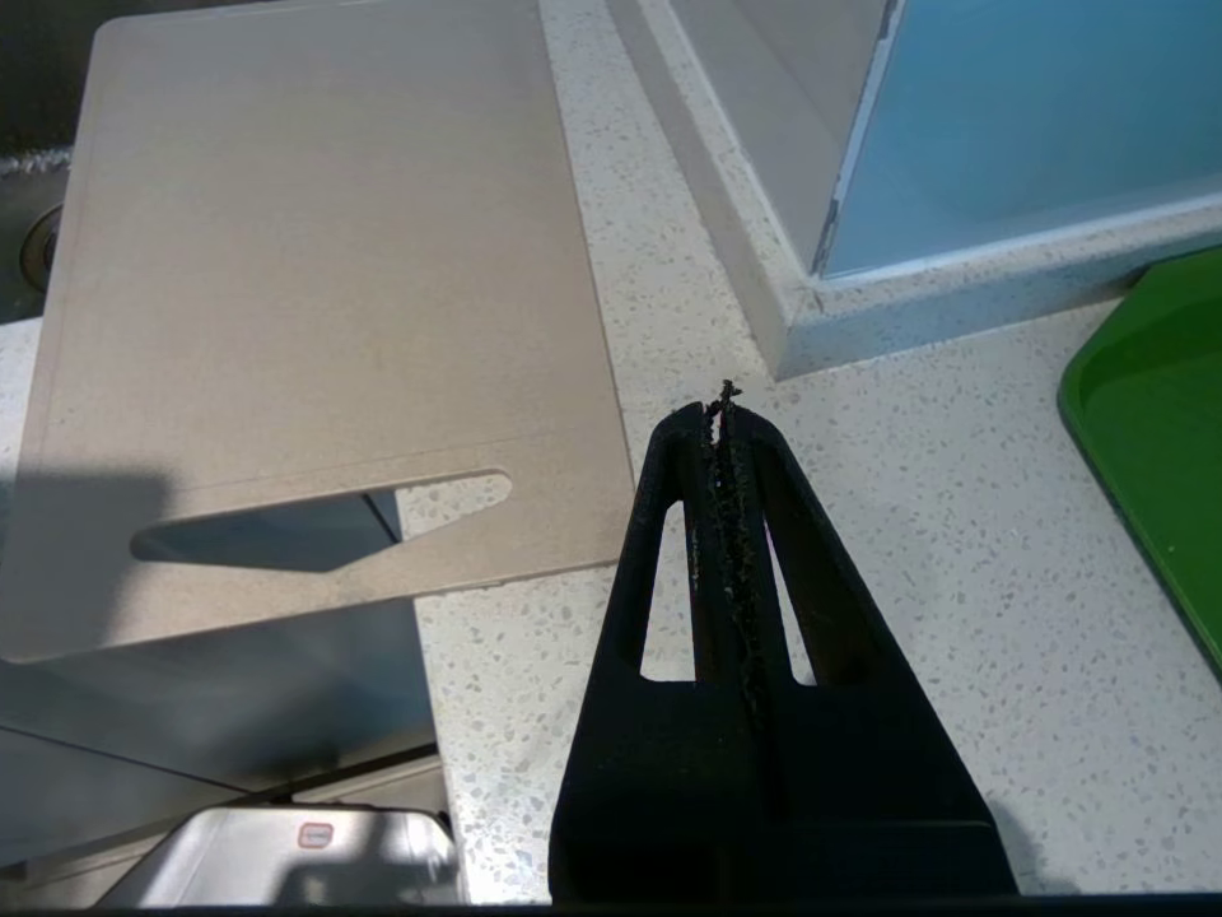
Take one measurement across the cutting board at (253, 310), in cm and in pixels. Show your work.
Actual size ≈ 24.6 cm
Edge pixels: (41, 346), (585, 254)
Apparent size = √((585 − 41)² + (346 − 254)²) = 552 px
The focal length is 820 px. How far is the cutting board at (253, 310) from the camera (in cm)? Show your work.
Depth = focal length × actual size ÷ apparent size = 820 × 24.6 ÷ 552 = 36.5 cm
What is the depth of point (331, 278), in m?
0.380
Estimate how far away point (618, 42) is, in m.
0.466
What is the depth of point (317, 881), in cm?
82.0
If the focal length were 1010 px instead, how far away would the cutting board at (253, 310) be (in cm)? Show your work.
Depth = focal length × actual size ÷ apparent size = 1010 × 24.6 ÷ 552 = 45.0 cm
